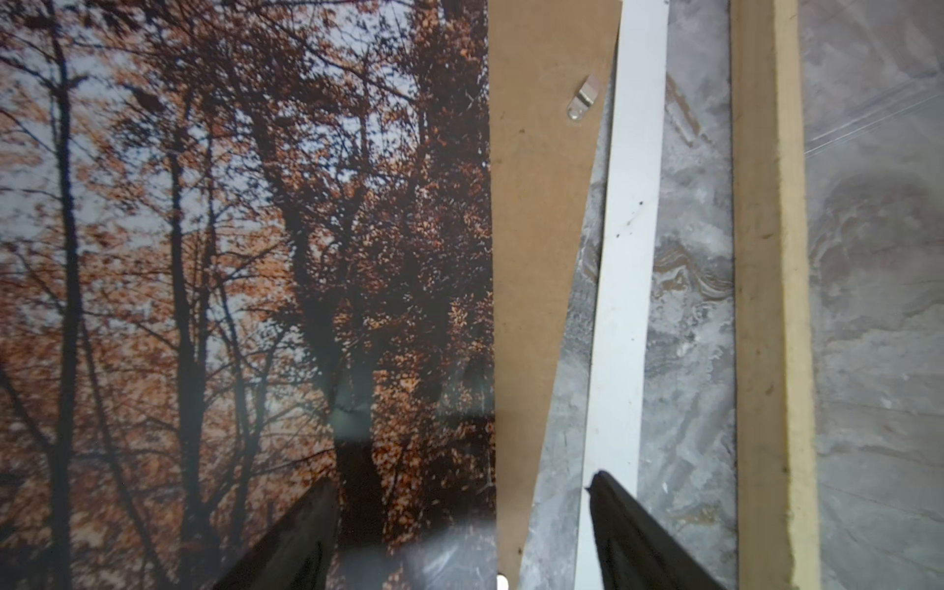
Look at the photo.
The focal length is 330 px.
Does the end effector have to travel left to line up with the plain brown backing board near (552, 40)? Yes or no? no
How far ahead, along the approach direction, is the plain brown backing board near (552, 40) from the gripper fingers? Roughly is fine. ~11 centimeters
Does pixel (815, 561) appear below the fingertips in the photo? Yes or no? yes
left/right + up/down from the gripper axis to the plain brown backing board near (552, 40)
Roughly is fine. right: 4 centimeters; up: 12 centimeters
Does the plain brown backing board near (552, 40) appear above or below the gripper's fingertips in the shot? above
